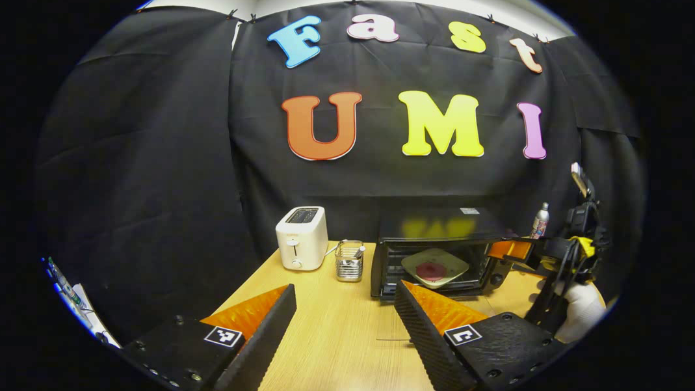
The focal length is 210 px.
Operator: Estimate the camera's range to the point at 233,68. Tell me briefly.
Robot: 65.4 cm or so.
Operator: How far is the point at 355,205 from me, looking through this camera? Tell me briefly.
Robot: Roughly 76.4 cm from the viewpoint.
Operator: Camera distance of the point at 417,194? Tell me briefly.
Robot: Estimated at 72.4 cm.
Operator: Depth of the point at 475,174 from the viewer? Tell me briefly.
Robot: 67.6 cm.
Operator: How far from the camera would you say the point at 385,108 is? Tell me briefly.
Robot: Around 69.7 cm.
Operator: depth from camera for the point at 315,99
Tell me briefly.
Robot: Somewhere near 71.7 cm.
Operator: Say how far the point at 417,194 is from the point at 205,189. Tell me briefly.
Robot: They're about 77.3 cm apart.
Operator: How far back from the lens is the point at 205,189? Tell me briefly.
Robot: 62.0 cm, roughly.
